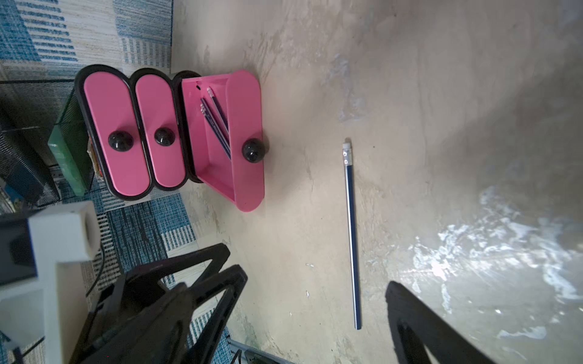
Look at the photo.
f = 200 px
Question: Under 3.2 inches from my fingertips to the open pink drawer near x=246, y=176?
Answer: no

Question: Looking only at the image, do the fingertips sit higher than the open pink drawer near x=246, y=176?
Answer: no

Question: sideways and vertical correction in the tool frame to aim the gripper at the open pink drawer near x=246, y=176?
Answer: left 2.3 inches / down 1.3 inches

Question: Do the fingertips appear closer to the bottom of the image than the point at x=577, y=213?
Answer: yes

